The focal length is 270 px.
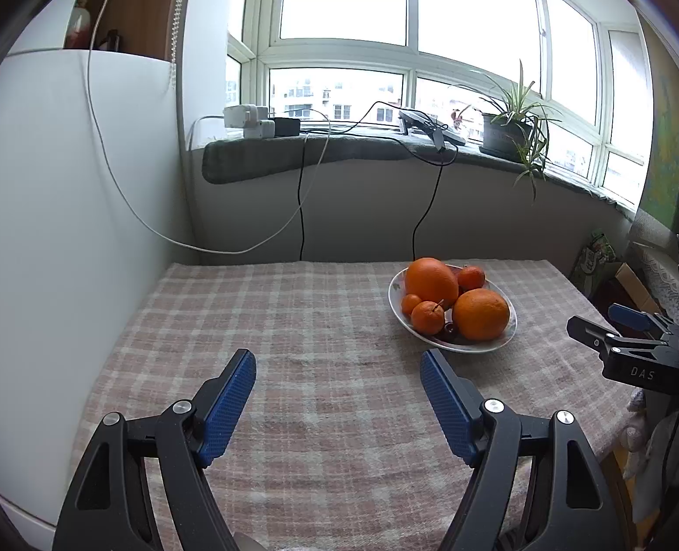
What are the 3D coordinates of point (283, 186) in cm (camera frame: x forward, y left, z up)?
(49.9, 11.0, 17.6)

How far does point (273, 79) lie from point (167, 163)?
36.02 inches

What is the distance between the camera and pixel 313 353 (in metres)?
0.290

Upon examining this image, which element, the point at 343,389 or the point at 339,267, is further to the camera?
the point at 339,267

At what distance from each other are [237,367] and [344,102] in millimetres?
1325

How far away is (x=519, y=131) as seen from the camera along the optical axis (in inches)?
17.05

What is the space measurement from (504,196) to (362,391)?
573 mm

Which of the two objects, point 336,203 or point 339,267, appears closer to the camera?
point 339,267

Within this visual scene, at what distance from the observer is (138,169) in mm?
311

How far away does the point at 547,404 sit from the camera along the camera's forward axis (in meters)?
0.211

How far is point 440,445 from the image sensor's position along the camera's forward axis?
0.194 m

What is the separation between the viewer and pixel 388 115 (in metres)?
1.144

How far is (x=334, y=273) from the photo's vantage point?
42.6 cm

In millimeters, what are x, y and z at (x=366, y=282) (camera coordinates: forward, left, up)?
(409, -41, -11)

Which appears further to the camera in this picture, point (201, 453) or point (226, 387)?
point (226, 387)

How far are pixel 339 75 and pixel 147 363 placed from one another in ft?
4.293

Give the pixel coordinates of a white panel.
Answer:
[81,210]

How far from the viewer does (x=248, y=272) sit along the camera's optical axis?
418 millimetres
